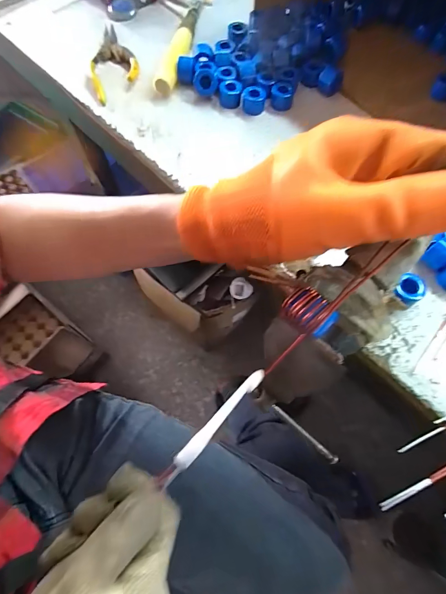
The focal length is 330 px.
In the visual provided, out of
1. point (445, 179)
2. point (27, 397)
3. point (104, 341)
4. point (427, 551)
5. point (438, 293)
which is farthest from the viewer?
point (104, 341)

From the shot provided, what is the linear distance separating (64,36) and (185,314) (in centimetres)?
55.9

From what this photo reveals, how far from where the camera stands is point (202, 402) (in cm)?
95.0

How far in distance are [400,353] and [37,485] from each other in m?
0.391

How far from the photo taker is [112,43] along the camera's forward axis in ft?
1.418

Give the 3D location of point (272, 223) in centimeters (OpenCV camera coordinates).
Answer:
(2.7, -4.0, 17.6)

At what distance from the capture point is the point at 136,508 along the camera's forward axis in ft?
0.640

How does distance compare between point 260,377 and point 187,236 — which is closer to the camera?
point 260,377

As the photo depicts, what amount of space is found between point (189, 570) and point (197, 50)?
23.19 inches

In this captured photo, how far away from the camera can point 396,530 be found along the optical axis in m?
0.691

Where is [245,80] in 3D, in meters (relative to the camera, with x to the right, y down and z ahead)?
(0.028, -0.264, 0.399)

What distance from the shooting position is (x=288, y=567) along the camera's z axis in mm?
324

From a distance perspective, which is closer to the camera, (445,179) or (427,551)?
(445,179)

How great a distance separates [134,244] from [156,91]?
0.264 meters

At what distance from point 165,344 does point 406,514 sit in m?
0.720

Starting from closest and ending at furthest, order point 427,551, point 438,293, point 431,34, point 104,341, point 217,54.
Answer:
point 438,293, point 217,54, point 431,34, point 427,551, point 104,341

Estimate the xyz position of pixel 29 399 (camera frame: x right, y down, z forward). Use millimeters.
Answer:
(-219, 115, 371)

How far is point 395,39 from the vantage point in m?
0.467

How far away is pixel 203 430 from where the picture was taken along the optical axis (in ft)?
0.673

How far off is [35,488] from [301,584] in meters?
0.292

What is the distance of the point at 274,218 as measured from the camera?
0.174m

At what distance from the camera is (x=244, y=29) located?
0.435m
